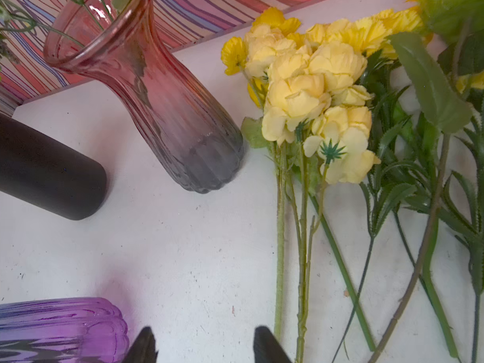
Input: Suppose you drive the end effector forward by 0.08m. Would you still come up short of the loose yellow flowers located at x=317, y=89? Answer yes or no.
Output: Yes.
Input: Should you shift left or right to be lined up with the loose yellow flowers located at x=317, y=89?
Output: right
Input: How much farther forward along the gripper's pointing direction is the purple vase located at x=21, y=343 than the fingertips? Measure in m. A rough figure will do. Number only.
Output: 0.09
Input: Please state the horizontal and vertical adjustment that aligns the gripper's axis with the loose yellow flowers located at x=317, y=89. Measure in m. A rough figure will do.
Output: right: 0.10; up: 0.06
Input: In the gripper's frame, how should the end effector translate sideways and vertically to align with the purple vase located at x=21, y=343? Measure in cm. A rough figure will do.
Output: left: 16; down: 12
